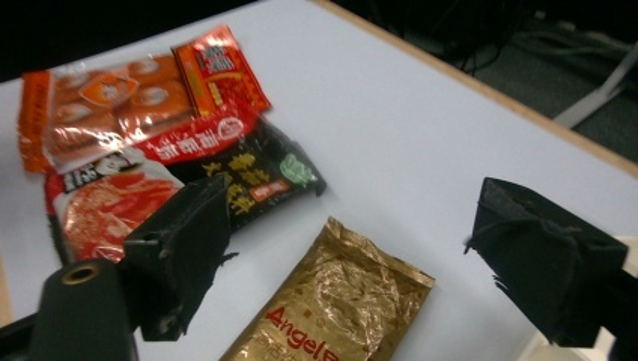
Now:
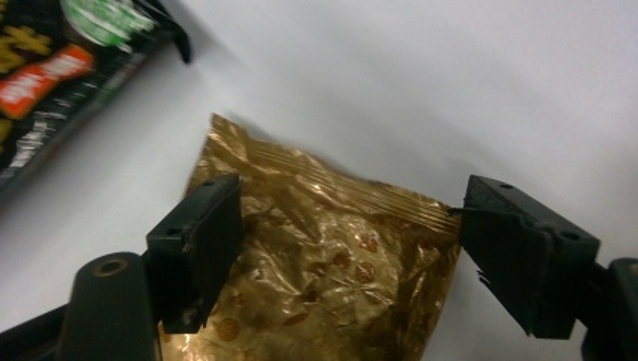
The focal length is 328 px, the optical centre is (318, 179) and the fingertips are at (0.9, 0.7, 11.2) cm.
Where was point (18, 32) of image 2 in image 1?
[258, 171]
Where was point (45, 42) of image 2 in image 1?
[268, 177]
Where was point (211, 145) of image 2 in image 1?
[324, 230]
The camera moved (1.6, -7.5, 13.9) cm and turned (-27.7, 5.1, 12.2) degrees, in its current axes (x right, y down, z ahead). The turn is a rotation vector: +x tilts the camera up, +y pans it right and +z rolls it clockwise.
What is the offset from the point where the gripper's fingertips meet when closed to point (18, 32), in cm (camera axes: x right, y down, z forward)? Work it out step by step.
Same point in image 1: (258, 171)
Lens distortion: small
Without the rotation = (258, 171) rotated by (27.7, -5.1, -12.2) degrees = (197, 15)
Parallax in x = 197 - 18 = 179 px
Pixels from centre = 197 - 318 = -121 px
Depth = (focal length * move right - pixels from centre * move ahead) / parallax = (328 * 1.6 - (-121) * 13.9) / 179 = (524.8 - (-1681.9)) / 179 = 2206.7 / 179 = 12.3 cm
Right of the camera = (x - centre x) * depth / focal length = (18 - 318) * 12.3 / 328 = -11.2 cm
Down from the camera = (y - centre y) * depth / focal length = (32 - 179) * 12.3 / 328 = -5.5 cm
Offset = (right, down, depth) - fingertips = (-11.2, -5.5, 12.3) - (0.9, 0.7, 11.2) = (-12.1, -6.2, 1.1) cm
Between the fingers? no
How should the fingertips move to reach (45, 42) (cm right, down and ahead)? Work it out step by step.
Same point in image 1: (268, 177)
Lens distortion: small
Without the rotation = (268, 177) rotated by (27.7, -5.1, -12.2) degrees = (211, 20)
Parallax in x = 211 - 45 = 166 px
Pixels from centre = 211 - 318 = -107 px
Depth = (focal length * move right - pixels from centre * move ahead) / parallax = (328 * 1.6 - (-107) * 13.9) / 166 = (524.8 - (-1487.3)) / 166 = 2012.1 / 166 = 12.1 cm
Right of the camera = (x - centre x) * depth / focal length = (45 - 318) * 12.1 / 328 = -10.1 cm
Down from the camera = (y - centre y) * depth / focal length = (42 - 179) * 12.1 / 328 = -5.1 cm
Offset = (right, down, depth) - fingertips = (-10.1, -5.1, 12.1) - (0.9, 0.7, 11.2) = (-11.0, -5.8, 0.9) cm
Between the fingers? no
